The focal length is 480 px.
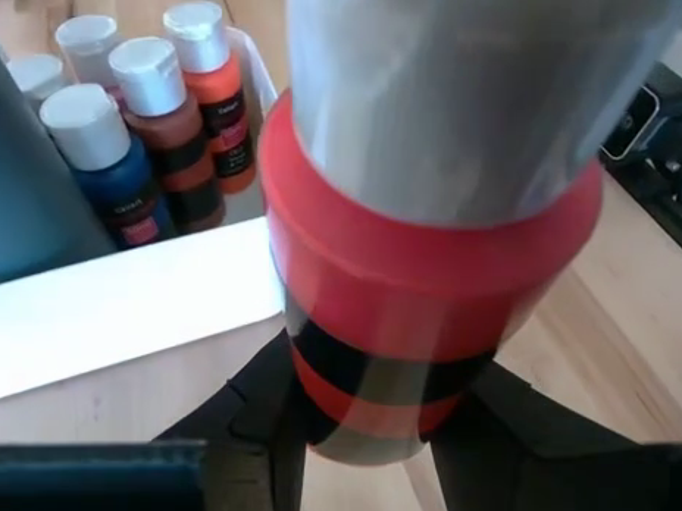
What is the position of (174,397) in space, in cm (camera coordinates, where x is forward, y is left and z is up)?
(21.2, 7.6, -6.4)

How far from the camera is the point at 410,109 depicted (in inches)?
1.47

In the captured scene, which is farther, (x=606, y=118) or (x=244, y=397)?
(x=244, y=397)

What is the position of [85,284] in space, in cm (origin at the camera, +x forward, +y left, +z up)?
(16.6, 9.2, -1.0)

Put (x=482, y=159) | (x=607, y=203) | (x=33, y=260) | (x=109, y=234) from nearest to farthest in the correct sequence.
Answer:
(x=482, y=159), (x=33, y=260), (x=109, y=234), (x=607, y=203)

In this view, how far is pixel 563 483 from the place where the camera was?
0.171 feet

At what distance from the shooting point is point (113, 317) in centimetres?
19.0

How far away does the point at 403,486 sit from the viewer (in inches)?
7.53

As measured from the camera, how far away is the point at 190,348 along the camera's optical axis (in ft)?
0.74

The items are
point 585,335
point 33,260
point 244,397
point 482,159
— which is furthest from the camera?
point 585,335

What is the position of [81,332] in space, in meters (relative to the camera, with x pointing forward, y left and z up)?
(0.191, 0.107, -0.032)

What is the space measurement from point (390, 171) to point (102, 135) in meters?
0.16

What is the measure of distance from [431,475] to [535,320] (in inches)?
3.62

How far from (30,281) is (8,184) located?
33 millimetres

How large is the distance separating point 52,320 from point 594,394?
23.0cm

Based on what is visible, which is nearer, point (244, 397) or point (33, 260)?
point (244, 397)

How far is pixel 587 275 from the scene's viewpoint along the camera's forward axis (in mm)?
252

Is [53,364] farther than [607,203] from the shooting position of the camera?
No

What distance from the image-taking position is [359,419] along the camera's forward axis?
2.91 inches

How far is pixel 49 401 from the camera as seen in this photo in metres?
0.21

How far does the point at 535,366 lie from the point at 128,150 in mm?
202

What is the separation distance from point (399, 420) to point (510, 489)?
0.69 inches

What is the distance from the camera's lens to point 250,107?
257 millimetres
